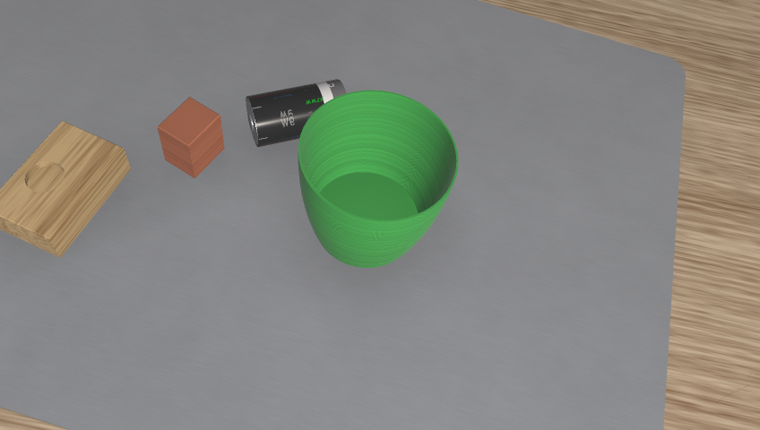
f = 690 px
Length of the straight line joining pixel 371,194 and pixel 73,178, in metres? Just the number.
0.175
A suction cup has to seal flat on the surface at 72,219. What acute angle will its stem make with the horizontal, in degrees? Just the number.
1
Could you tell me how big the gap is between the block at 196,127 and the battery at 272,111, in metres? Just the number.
0.018
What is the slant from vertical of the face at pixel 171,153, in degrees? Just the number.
0
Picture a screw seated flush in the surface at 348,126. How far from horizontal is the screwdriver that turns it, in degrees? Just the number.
6
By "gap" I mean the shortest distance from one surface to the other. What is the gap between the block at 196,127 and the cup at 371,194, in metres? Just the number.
0.064
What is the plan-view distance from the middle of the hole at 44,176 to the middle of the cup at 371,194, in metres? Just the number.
0.187
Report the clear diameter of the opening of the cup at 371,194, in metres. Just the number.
0.084
